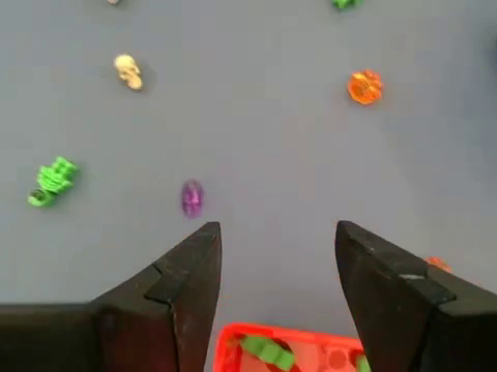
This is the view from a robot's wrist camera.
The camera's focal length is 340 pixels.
If this photo were mirrored by mistake, on which side of the tiny purple trinket at <192, 189> would the green skeleton at <54, 176> appear, left or right? Right
Is the green skeleton at <54, 176> lost if only the right half of the frame is kept? Yes
